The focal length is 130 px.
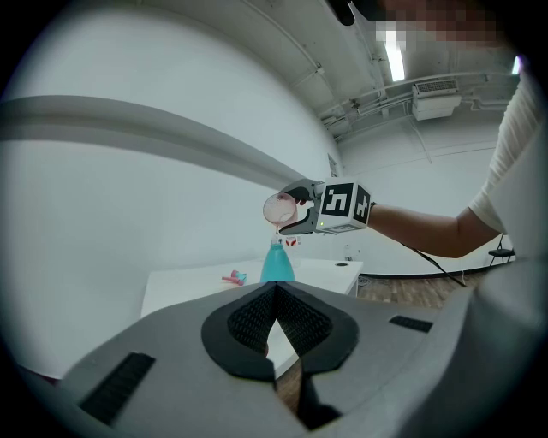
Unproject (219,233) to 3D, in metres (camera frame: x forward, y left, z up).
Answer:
(0.714, 0.324, -0.084)

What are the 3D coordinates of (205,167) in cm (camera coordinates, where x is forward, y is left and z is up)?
(68.1, 41.1, 31.1)

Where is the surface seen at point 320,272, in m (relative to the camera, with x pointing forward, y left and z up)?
(0.480, -0.181, -0.213)

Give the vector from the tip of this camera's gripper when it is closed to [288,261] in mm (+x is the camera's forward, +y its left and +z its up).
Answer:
(144, -19, -32)

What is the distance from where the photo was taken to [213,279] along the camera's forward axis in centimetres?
42.0

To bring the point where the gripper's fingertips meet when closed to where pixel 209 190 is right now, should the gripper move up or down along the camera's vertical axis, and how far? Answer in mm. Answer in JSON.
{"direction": "up", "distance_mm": 223}

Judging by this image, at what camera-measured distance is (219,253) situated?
69.8cm

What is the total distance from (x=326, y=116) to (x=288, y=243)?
2599 mm

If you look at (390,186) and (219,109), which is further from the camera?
(390,186)

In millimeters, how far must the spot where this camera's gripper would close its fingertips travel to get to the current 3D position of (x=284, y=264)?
134

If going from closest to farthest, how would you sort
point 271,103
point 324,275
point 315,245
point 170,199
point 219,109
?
1. point 324,275
2. point 170,199
3. point 219,109
4. point 271,103
5. point 315,245

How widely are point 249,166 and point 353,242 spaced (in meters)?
2.375

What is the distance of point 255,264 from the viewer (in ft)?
2.217

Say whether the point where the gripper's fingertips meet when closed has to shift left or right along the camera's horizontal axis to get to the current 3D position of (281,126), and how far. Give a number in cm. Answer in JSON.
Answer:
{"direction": "right", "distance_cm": 4.6}

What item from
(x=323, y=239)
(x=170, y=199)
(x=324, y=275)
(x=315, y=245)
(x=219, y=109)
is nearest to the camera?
(x=324, y=275)

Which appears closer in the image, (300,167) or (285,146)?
(285,146)

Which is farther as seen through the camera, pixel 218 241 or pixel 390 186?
pixel 390 186

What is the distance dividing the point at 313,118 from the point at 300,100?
364 mm

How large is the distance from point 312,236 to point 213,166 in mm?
1272

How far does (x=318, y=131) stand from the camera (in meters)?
1.792

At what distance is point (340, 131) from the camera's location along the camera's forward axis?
7.429ft

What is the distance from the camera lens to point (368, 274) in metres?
2.057

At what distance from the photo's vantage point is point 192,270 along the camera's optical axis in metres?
0.507

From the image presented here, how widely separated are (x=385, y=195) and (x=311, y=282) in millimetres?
2556

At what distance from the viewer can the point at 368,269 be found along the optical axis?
2069 millimetres

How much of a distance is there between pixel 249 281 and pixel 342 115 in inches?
115.28

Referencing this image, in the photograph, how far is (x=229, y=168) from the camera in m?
0.794
